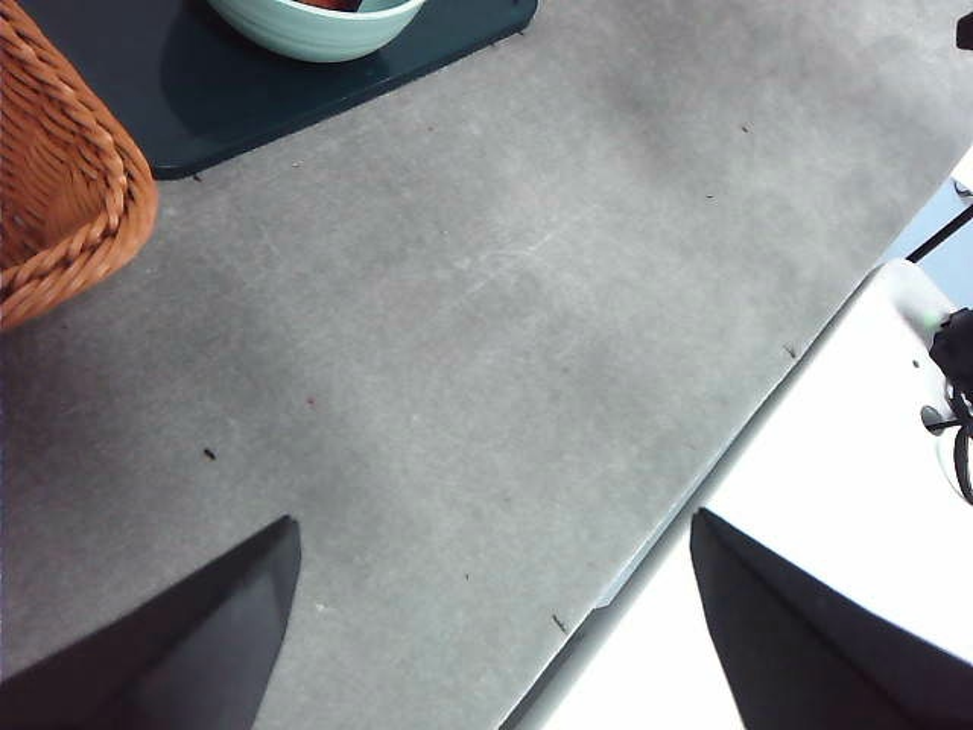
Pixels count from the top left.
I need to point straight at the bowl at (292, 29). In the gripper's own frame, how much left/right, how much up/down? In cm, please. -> left: 8.8 centimetres and up: 10.1 centimetres
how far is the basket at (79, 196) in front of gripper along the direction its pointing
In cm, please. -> 13.1 centimetres
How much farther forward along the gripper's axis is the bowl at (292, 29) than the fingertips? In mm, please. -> 219 millimetres
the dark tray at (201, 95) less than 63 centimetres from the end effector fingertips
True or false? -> true
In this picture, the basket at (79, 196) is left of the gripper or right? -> left
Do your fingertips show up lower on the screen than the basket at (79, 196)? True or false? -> true
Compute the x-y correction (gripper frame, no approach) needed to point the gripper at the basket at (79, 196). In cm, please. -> left: 14.0 centimetres and up: 4.3 centimetres
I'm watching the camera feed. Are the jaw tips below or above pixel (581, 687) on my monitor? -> above
